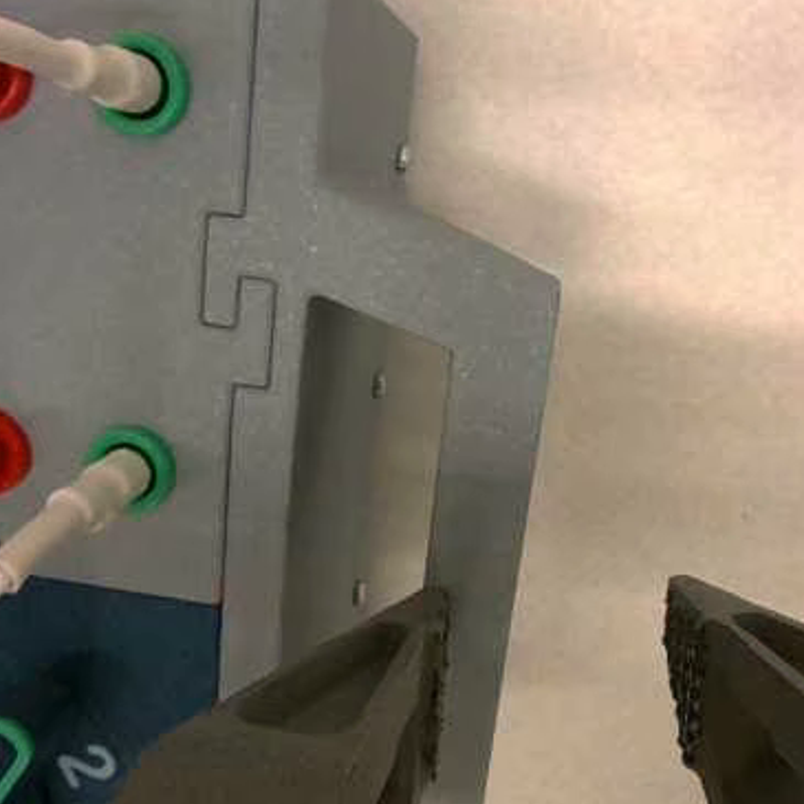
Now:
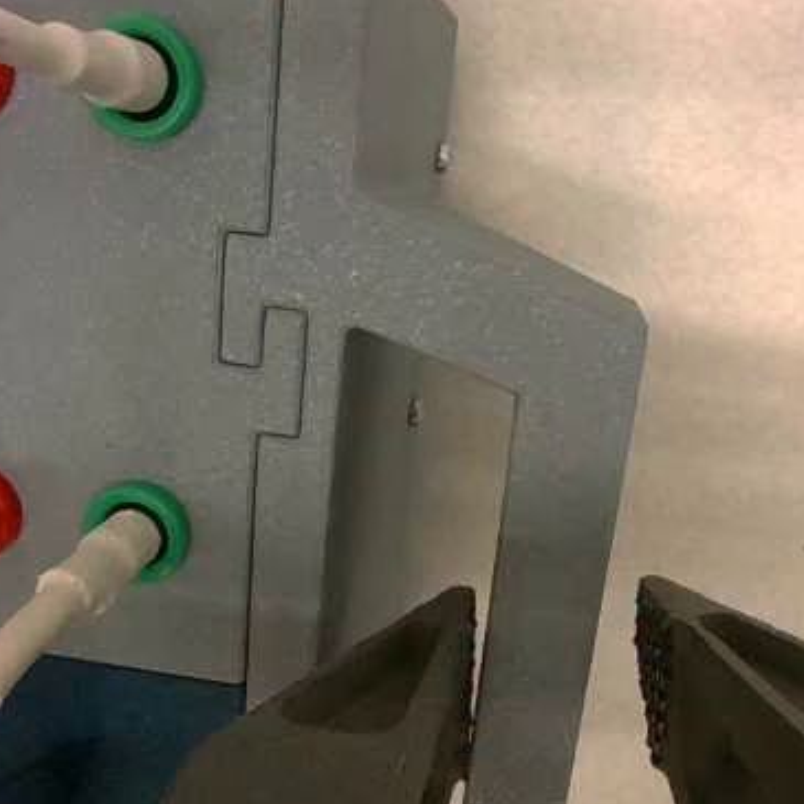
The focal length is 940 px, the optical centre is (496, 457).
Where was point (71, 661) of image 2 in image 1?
[70, 585]
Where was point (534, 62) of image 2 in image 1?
[497, 78]
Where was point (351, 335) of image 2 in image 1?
[314, 302]
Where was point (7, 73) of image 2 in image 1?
[27, 79]
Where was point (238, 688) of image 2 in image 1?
[215, 608]
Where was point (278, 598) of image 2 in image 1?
[260, 531]
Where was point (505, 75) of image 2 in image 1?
[472, 89]
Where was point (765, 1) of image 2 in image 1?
[702, 25]
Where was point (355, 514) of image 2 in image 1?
[327, 462]
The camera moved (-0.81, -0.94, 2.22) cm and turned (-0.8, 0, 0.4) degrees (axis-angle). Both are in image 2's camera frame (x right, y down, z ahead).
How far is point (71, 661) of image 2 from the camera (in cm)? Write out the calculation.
Match in image 1: (70, 585)
Lens distortion: small
Corrected for the turn = (70, 585) rotated by (0.8, 0, -0.4) degrees = (72, 575)
Parallax in y = 575 − 661 = -86 px
Pixels from centre = 575 − 457 = 118 px
Depth = (focal length × move down − pixels from centre × move ahead) ÷ parallax = (940 × (-0.94) − 118 × 2.22) ÷ (-86) = (-883.6 − 261.96) ÷ (-86) = -1145.56 ÷ (-86) = 13.3 cm
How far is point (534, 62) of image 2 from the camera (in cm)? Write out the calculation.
Match in image 1: (497, 78)
Lens distortion: small
Corrected for the turn = (497, 78) rotated by (0.8, 0, -0.4) degrees = (494, 63)
Parallax in x = 494 − 534 = -40 px
Pixels from centre = 494 − 496 = -2 px
Depth = (focal length × move right − pixels from centre × move ahead) ÷ parallax = (940 × (-0.81) − (-2) × 2.22) ÷ (-40) = (-761.4 − (-4.44)) ÷ (-40) = -756.96 ÷ (-40) = 18.9 cm
